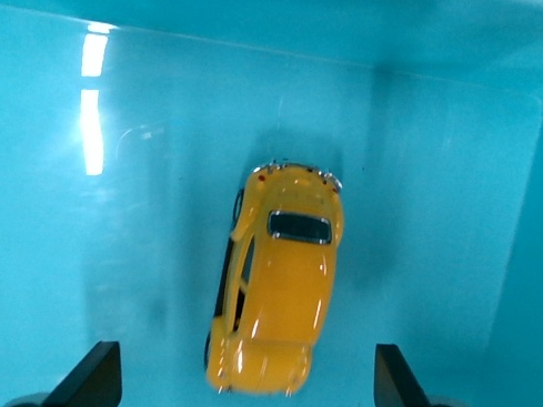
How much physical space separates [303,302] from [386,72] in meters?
0.110

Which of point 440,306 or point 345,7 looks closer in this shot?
point 345,7

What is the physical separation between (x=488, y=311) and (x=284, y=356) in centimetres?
12.9

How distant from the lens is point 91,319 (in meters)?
0.195

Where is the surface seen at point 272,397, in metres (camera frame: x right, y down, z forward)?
(0.001, 0.099, 0.222)

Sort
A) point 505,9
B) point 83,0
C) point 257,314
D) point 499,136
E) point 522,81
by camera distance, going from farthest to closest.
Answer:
1. point 499,136
2. point 522,81
3. point 257,314
4. point 83,0
5. point 505,9

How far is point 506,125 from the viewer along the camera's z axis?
213mm

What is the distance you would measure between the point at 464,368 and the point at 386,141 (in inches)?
5.46

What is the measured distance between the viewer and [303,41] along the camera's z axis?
165 millimetres

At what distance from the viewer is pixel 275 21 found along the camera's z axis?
14.3 cm

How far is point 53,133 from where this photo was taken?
17.6 centimetres

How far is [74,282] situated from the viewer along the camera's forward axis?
0.190 m

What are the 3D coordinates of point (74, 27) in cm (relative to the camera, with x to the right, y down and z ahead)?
(-7.8, -7.0, 16.9)

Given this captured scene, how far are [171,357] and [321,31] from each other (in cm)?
15.9

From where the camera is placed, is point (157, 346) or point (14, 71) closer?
point (14, 71)

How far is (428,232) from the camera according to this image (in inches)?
8.57

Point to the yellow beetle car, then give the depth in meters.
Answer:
(275, 278), 0.164 meters

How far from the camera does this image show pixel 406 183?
21.0 centimetres
